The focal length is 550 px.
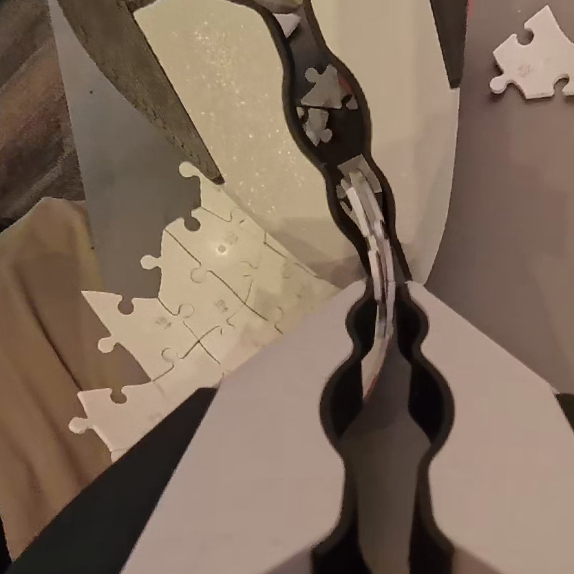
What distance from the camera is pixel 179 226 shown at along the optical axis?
212 mm

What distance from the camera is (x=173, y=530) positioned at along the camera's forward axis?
0.072 metres

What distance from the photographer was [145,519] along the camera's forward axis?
7.4 centimetres

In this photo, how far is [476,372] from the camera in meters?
0.094

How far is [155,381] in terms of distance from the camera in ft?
0.676

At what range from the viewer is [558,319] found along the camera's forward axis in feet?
0.523

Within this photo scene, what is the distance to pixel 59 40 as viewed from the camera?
39.5 centimetres
